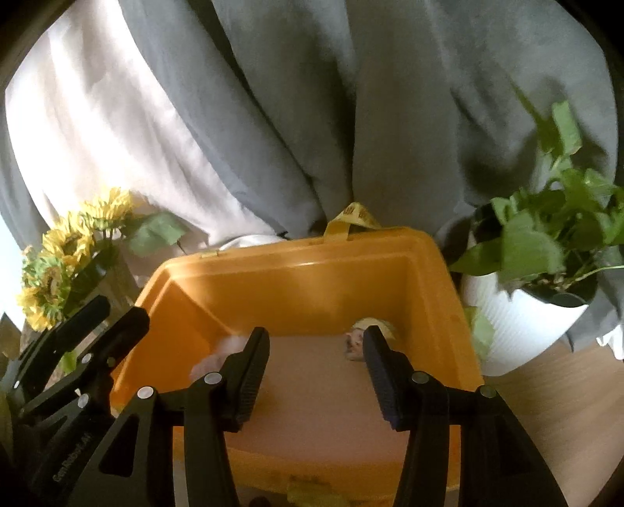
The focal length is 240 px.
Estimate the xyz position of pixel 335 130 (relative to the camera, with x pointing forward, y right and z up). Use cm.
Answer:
(22.3, 2.1, 14.5)

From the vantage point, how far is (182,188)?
28.4 centimetres

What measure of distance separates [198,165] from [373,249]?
11.09 inches

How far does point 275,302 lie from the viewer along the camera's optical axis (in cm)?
24.9

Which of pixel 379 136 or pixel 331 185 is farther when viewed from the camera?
pixel 331 185

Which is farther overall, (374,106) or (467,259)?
(374,106)

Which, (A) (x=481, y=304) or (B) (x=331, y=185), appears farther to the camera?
(B) (x=331, y=185)

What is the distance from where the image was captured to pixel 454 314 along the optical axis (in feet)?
0.421

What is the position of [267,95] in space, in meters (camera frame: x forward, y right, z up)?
(0.185, -0.046, 0.166)

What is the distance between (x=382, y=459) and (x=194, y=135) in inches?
18.17

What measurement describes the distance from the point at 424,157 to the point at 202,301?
28.3 cm

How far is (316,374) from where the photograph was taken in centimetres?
24.9

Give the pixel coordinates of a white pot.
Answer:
[522, 324]

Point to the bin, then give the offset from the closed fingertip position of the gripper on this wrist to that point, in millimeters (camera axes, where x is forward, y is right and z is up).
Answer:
(296, 281), offset (96, -20, 24)

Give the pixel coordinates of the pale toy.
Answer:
[356, 343]

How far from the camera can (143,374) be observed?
0.174 meters

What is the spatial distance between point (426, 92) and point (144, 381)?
1.170 ft

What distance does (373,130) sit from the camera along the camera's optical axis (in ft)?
0.571

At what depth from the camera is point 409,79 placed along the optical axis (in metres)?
0.128

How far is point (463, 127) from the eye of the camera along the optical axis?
21.2cm
